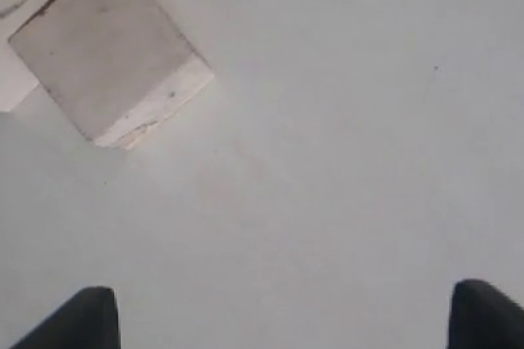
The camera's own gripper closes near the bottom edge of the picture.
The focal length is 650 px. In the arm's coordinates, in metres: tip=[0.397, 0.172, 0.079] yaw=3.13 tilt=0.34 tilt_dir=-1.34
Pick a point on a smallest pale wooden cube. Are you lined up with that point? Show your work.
Smallest pale wooden cube: at (101, 46)
Where the gripper would land: (301, 244)
Offset right in the picture ≈ -0.057 m
Offset up in the picture ≈ 0.061 m
Picture right, in the arm's axes = (cos(yaw), sin(yaw)) = (cos(3.13), sin(3.13)) = (-1.000, 0.012)
Picture up, in the arm's axes = (-sin(yaw), cos(yaw)) = (-0.012, -1.000)
Move = offset right * picture right + offset up * picture up = -0.057 * (-1.000, 0.012) + 0.061 * (-0.012, -1.000) = (0.056, -0.062) m
Target = tip + move = (0.397, 0.172) + (0.056, -0.062) = (0.453, 0.110) m
Length of the move = sqrt(0.056^2 + (-0.062)^2) = 0.084 m
Lined up (within 0.02 m)? 0.084 >= 0.02, so no
